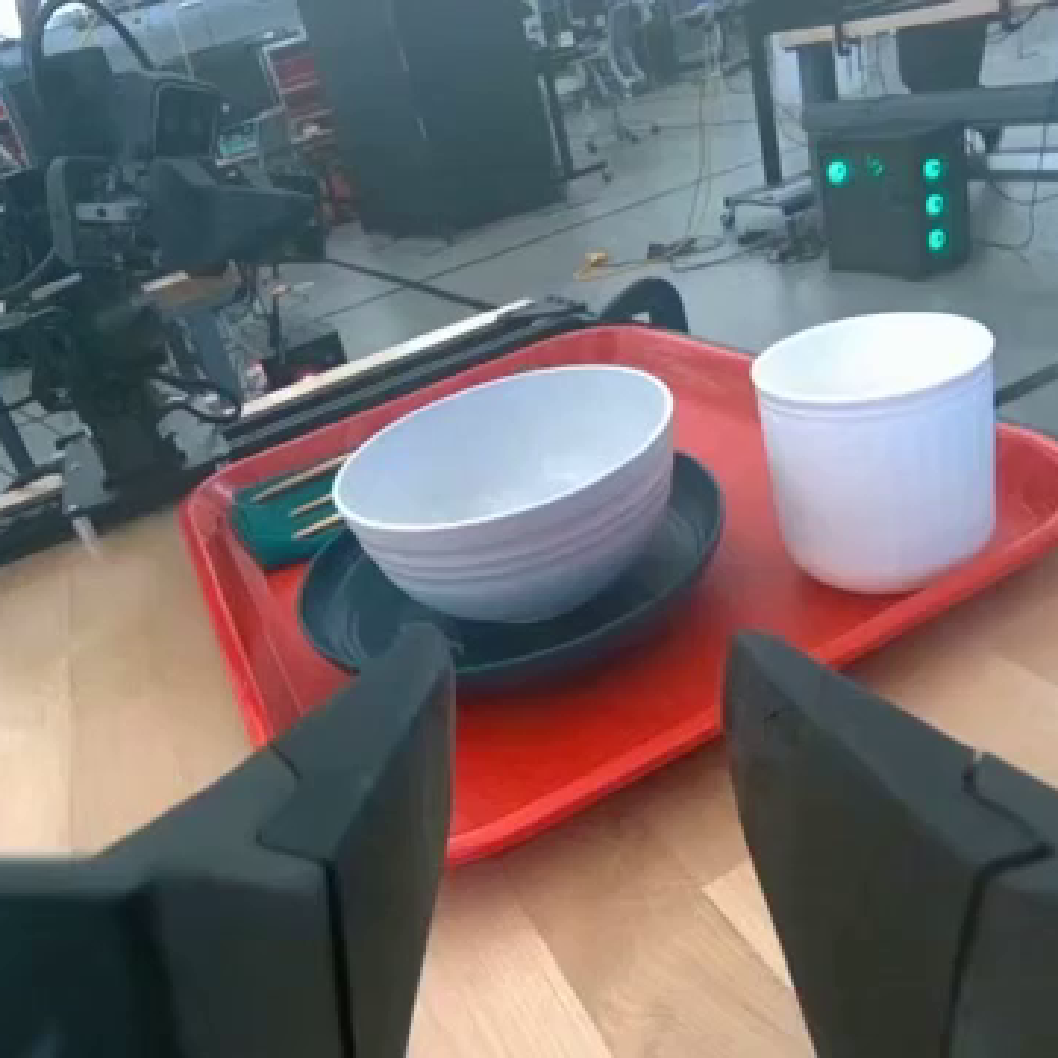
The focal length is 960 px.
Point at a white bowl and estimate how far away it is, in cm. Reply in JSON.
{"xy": [454, 486], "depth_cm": 47.3}
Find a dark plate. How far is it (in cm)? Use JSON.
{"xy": [357, 606], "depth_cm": 44.6}
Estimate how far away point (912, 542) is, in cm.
35.6
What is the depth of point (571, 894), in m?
0.301
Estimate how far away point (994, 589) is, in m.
0.373
